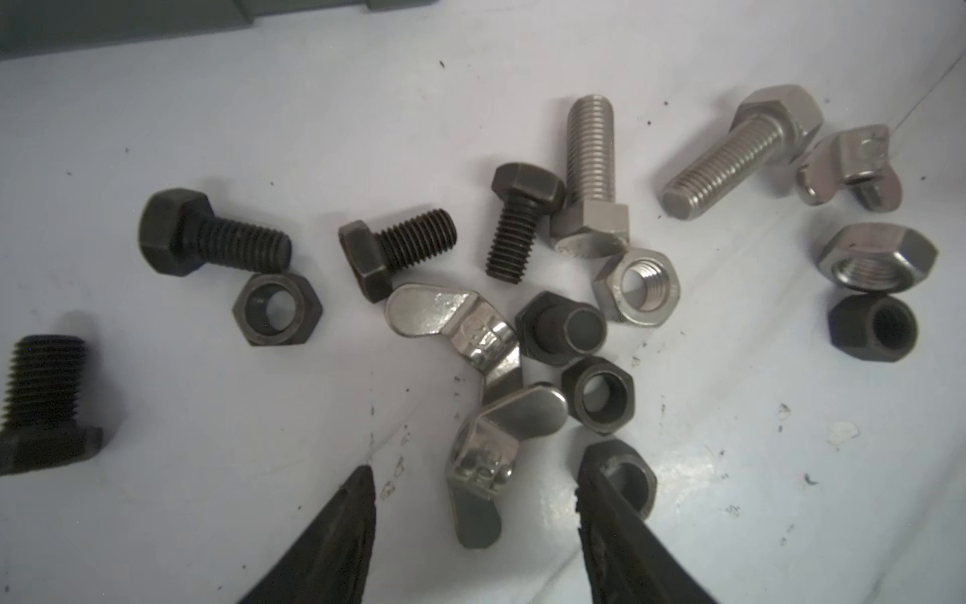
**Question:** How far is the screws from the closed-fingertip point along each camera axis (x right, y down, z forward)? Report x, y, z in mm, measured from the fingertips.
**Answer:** (-77, -66, 4)

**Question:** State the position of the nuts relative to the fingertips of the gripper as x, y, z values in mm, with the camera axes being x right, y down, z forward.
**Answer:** (59, -53, 29)

